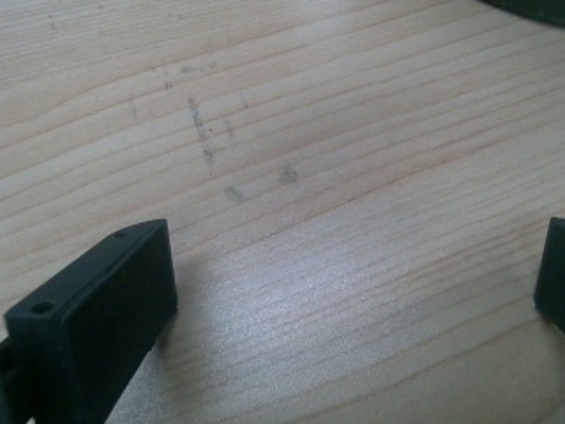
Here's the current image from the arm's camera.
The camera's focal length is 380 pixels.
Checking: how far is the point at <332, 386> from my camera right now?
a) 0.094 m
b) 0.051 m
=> a)
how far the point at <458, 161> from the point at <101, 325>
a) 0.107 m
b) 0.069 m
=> a)
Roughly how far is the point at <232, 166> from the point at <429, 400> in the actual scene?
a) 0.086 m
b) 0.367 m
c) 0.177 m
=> a)
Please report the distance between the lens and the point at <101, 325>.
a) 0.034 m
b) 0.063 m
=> b)
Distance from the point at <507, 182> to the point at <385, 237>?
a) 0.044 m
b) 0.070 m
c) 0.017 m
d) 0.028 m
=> a)
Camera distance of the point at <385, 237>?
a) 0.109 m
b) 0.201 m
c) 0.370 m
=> a)
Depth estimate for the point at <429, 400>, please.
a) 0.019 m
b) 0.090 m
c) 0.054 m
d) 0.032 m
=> b)
